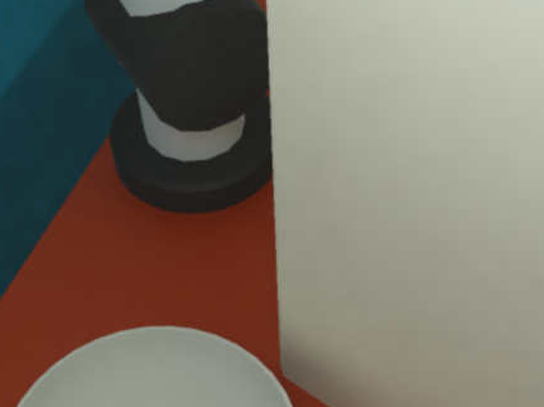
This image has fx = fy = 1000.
Prompt: Give me the depth of the surface at (72, 294). I need it in centimeters.
Response: 77.8

Prompt: The surface at (236, 359) — depth? I need it in centimeters.
Response: 67.9

Prompt: Find the depth of the surface at (369, 117). I need it in centimeters.
Response: 47.4

Prompt: What's the depth to the surface at (78, 257)? I need it in centimeters.
Response: 80.1

Prompt: From this vantage point, how far off is the surface at (128, 3)? I need it in centimeters.
Response: 71.4

